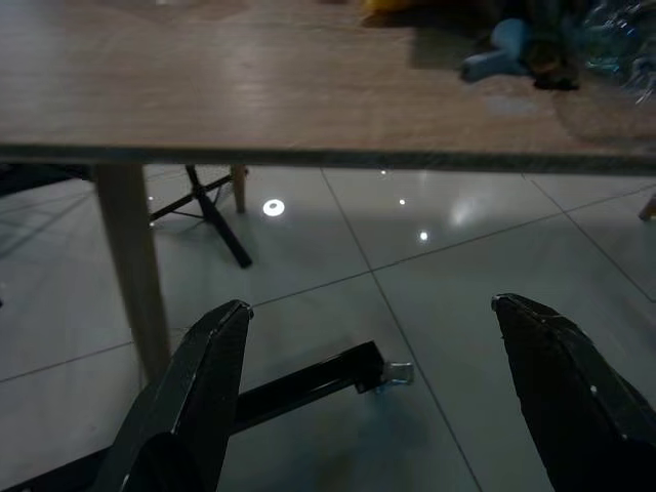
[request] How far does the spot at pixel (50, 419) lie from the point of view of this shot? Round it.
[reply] 83 cm
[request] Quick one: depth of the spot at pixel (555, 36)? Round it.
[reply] 22 cm
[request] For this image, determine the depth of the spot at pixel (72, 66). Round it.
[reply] 24 cm
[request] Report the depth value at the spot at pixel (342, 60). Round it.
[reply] 24 cm
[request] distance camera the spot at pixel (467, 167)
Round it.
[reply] 19 cm
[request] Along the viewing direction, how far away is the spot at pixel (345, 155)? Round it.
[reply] 19 cm
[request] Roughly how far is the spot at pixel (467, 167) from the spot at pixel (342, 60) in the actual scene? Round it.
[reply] 10 cm
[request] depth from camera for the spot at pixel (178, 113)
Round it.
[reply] 21 cm
